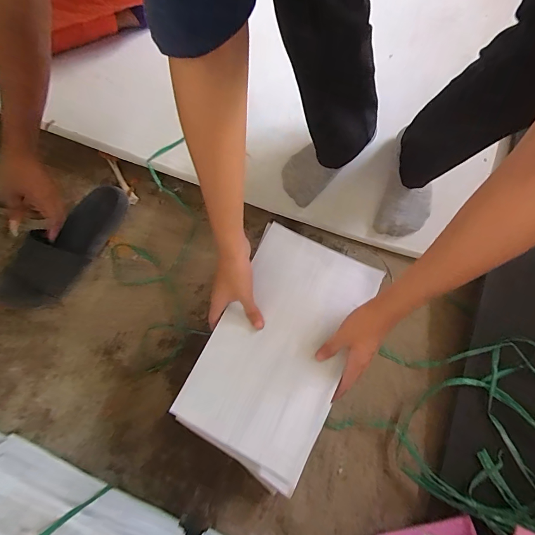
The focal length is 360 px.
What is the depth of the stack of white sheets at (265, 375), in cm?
45.5
